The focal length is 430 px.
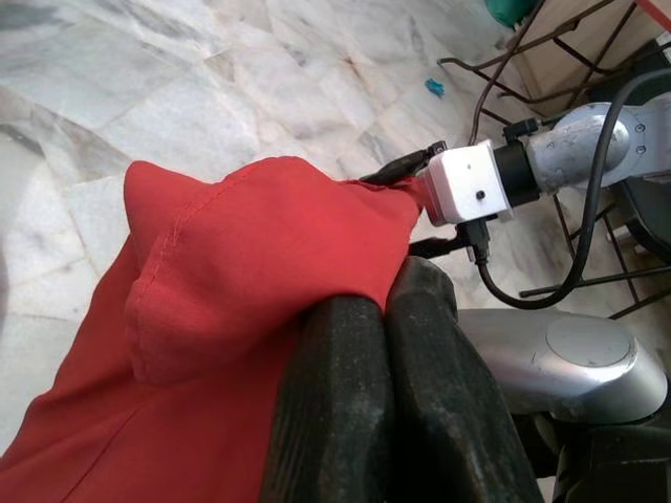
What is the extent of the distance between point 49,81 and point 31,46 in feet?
0.320

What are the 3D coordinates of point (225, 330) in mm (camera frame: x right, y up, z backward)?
(-19, -14, -72)

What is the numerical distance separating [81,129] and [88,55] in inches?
8.84

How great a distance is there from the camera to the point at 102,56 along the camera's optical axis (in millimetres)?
1029

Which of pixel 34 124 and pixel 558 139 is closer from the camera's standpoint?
pixel 558 139

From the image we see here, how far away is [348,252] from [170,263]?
1.27 inches

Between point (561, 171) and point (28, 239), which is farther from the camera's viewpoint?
point (28, 239)

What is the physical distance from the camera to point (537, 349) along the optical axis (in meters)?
0.326

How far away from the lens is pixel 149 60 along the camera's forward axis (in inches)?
43.17

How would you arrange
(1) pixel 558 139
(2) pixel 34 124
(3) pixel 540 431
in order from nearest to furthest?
(1) pixel 558 139, (3) pixel 540 431, (2) pixel 34 124

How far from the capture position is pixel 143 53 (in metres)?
1.096

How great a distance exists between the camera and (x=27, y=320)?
71.7 centimetres

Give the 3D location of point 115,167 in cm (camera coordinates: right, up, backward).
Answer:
(-48.1, 17.3, -91.9)

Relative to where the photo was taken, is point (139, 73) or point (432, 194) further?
point (139, 73)

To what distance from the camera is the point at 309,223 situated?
7.8 cm

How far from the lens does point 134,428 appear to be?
107 millimetres

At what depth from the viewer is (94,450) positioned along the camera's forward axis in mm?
114

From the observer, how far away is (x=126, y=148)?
94.9cm

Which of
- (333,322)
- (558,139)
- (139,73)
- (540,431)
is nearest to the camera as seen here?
(333,322)

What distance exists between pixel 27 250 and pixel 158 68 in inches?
22.90

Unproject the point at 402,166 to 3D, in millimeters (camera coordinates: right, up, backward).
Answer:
(52, 68, -356)

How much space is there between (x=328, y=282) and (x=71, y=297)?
85.0 centimetres
